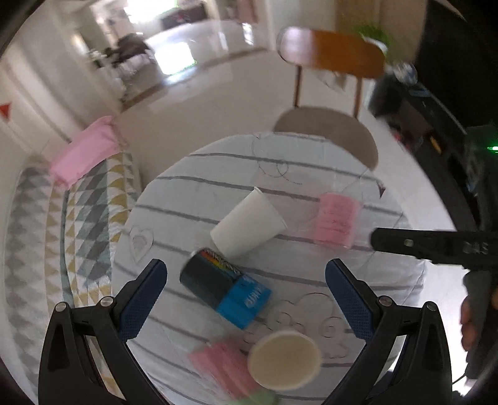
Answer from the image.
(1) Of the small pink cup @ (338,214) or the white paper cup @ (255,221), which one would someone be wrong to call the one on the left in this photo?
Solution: the small pink cup
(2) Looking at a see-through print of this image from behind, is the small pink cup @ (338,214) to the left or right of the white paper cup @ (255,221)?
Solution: left
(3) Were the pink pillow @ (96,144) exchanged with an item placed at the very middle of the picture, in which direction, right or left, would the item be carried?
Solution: left
